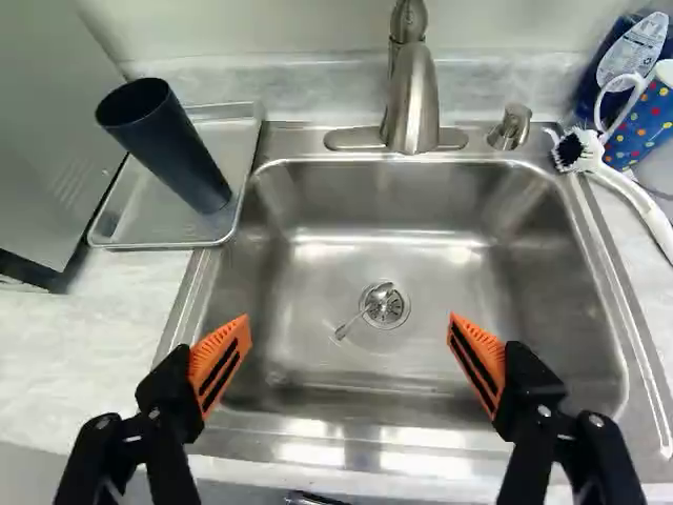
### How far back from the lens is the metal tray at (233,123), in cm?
The metal tray at (233,123) sits 51.3 cm from the camera.

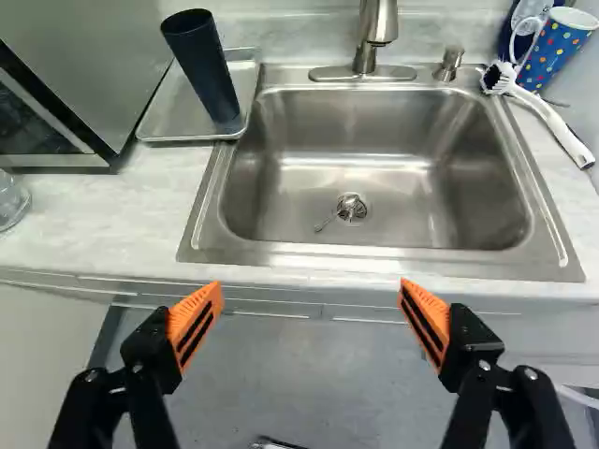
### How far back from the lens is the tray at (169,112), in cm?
The tray at (169,112) sits 50.8 cm from the camera.

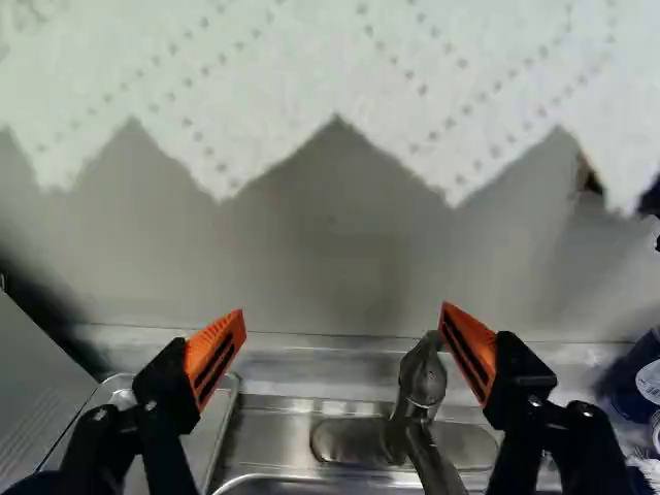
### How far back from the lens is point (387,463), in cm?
Point (387,463) sits 32.4 cm from the camera.

